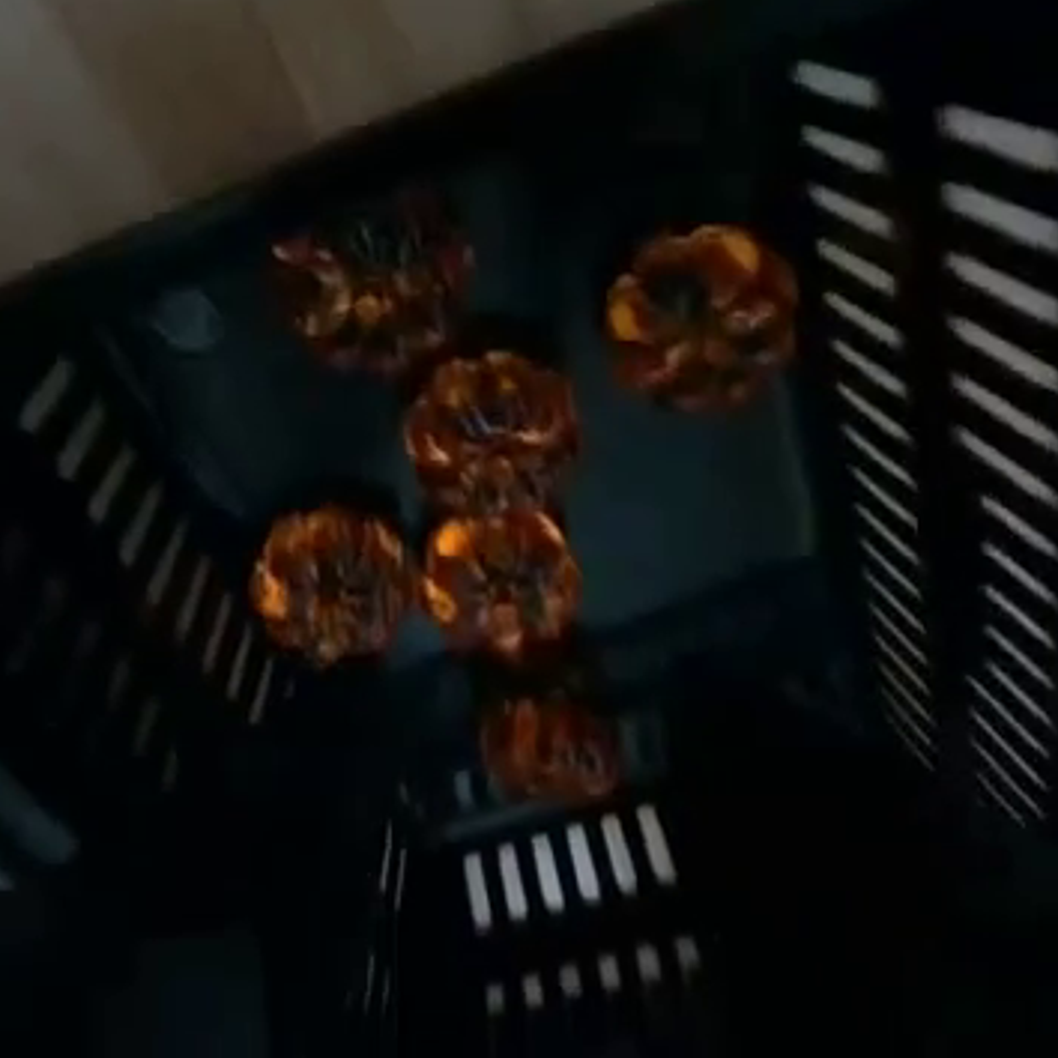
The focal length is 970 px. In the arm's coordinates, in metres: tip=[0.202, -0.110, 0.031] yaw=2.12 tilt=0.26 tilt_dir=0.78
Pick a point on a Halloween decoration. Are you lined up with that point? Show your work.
Halloween decoration: pixel (703, 297)
Where the gripper would land: (482, 503)
Offset right in the picture ≈ 0.027 m
Offset up in the picture ≈ 0.032 m
Picture right, in the arm's axes = (cos(yaw), sin(yaw)) = (cos(2.12), sin(2.12)) = (-0.522, 0.853)
Picture up, in the arm's axes = (-sin(yaw), cos(yaw)) = (-0.853, -0.522)
Move = offset right × picture right + offset up × picture up = 0.027 × (-0.522, 0.853) + 0.032 × (-0.853, -0.522) = (-0.041, 0.006) m
Target = tip + move = (0.202, -0.110) + (-0.041, 0.006) = (0.161, -0.104) m
Length of the move = √((-0.041)² + 0.006²) = 0.041 m
Lined up (within 0.02 m)? 0.041 ≥ 0.02, so no
